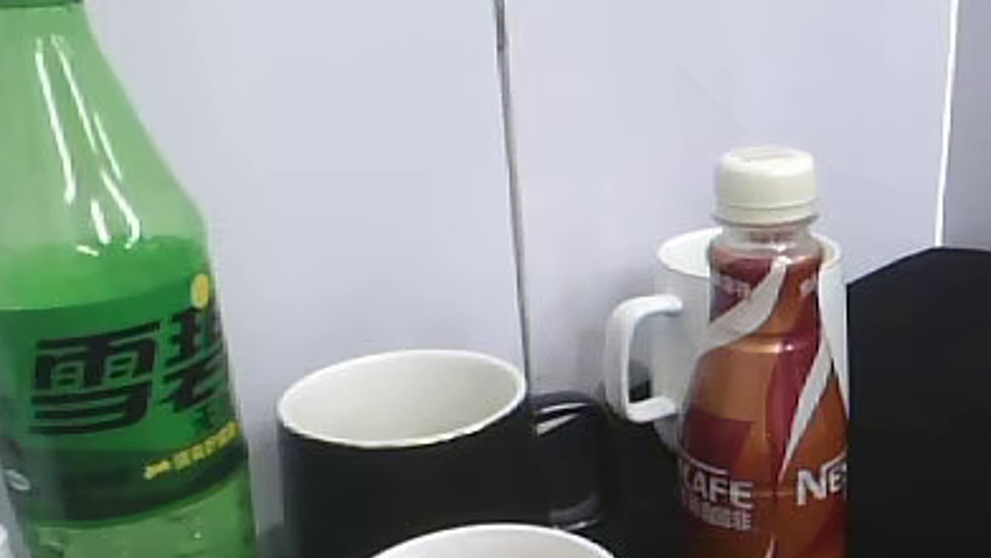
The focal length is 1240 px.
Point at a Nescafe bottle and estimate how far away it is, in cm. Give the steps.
Pixel: (766, 422)
Edges: (688, 393), (840, 393)
Apparent span = 840 - 688 = 152 px
Actual span ≈ 4.9 cm
Depth = focal length * actual span / apparent span = 1240 * 4.9 / 152 = 40.0 cm
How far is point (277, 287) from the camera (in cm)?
46.4
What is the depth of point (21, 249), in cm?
29.7
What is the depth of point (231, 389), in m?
0.342
